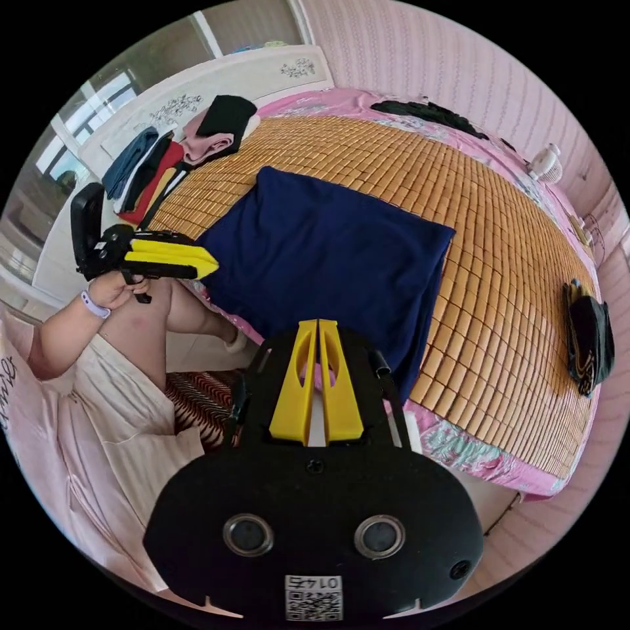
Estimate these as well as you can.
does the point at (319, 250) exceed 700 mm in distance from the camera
No.
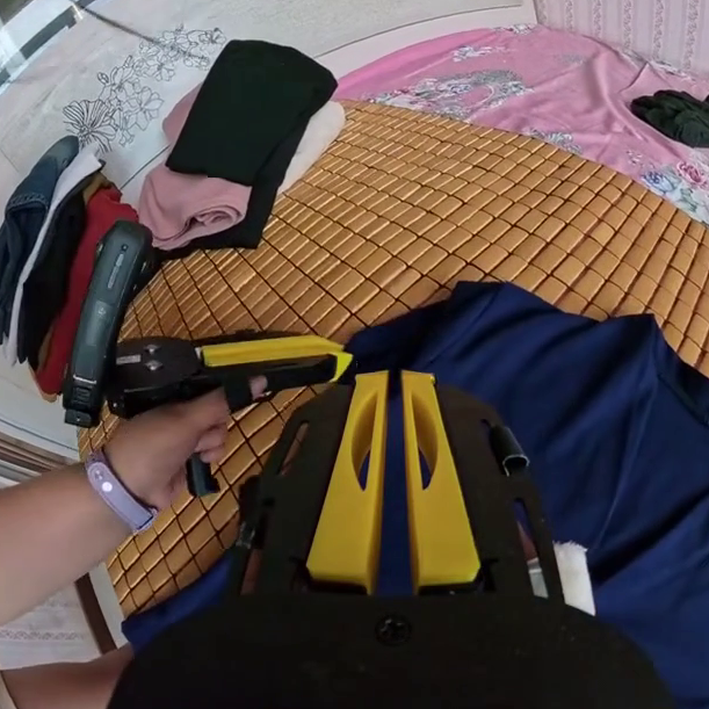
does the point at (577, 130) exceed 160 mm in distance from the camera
Yes.
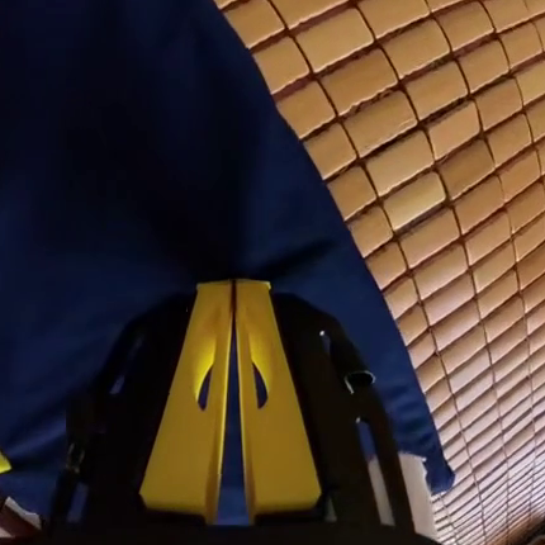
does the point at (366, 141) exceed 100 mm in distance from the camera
Yes.
